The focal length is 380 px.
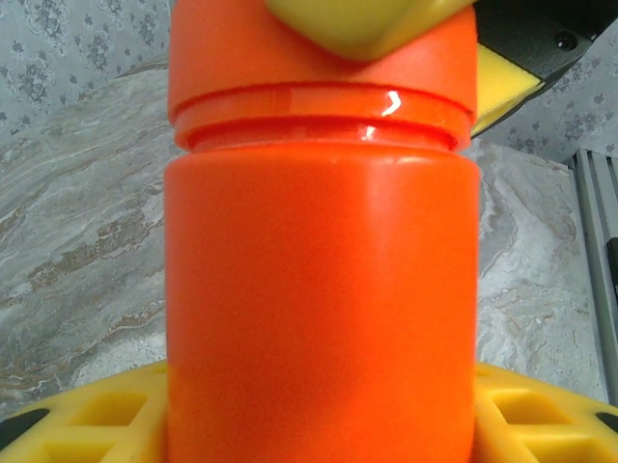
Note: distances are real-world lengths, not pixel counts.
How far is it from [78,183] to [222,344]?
465 mm

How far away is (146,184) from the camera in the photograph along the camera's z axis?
44.2 cm

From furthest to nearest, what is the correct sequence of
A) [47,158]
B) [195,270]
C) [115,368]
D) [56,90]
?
[56,90], [47,158], [115,368], [195,270]

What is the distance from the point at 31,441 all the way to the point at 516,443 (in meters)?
0.069

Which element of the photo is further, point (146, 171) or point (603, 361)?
point (146, 171)

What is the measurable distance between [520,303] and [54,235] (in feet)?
1.572

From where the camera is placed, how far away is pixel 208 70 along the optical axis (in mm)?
49

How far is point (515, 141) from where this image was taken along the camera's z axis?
64.3 centimetres

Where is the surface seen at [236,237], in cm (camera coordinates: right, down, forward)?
(-1.0, 0.1, 4.8)

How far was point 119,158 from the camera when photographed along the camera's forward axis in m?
0.467

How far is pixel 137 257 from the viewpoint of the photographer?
37.1 centimetres

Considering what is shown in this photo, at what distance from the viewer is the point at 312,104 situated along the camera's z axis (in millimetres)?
45

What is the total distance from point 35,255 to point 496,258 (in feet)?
1.571

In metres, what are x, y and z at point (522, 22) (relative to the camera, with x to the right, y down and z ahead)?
(0.059, -0.059, 0.105)

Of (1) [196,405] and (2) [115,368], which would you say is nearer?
(1) [196,405]

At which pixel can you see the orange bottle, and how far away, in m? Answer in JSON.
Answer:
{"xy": [323, 309], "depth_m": 0.046}

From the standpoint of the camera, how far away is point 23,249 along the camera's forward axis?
36.2 centimetres

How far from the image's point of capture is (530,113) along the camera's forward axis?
1.989ft
